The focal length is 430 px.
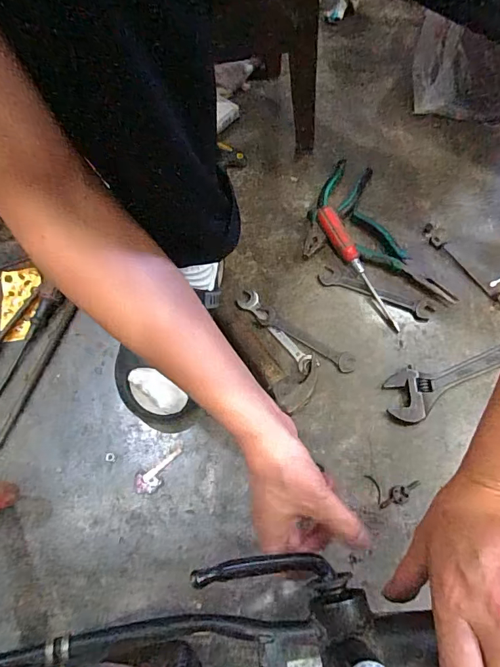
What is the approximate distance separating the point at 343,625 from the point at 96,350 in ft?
1.416

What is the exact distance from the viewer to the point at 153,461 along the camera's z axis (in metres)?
0.525

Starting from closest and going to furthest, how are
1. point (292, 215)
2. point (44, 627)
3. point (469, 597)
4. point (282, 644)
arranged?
point (469, 597)
point (282, 644)
point (44, 627)
point (292, 215)

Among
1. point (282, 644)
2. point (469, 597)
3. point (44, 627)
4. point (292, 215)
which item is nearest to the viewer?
point (469, 597)

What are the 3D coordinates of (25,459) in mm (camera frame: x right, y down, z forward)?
(-276, 154, 529)

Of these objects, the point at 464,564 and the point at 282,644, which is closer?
the point at 464,564

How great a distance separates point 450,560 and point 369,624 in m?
0.085

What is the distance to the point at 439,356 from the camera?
0.564 meters

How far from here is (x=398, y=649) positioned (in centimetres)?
29.5

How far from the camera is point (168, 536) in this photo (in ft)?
1.597

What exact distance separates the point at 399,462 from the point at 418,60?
0.642 metres

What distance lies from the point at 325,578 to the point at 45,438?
0.379 meters

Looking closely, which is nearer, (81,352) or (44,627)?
(44,627)

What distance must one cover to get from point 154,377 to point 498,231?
1.767 ft

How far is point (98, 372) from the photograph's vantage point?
577 millimetres

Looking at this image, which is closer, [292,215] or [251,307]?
[251,307]

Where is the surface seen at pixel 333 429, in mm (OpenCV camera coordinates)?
(104, 119, 534)

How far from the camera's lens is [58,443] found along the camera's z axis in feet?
1.772

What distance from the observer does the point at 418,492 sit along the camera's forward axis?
0.497 meters

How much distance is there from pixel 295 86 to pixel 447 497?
1.894 feet

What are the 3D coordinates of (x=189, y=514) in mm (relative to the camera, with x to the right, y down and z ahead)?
(-69, 209, 498)

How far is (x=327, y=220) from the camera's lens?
610 millimetres

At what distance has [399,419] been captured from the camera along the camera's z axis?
536 mm
